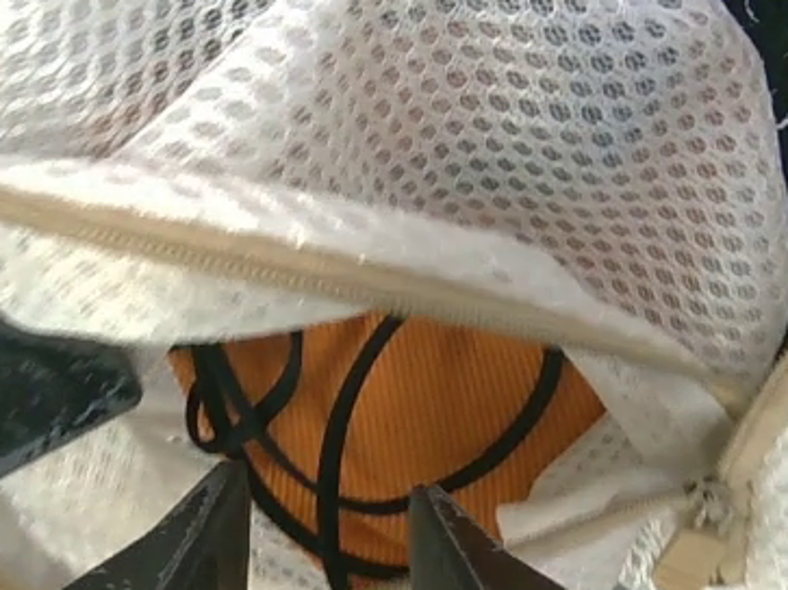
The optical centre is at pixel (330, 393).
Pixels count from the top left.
Question: Using a camera-centered coordinate system with x right, y down, z forward, where is the tan zip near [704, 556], in cm?
Answer: (7.9, 3.4, 17.7)

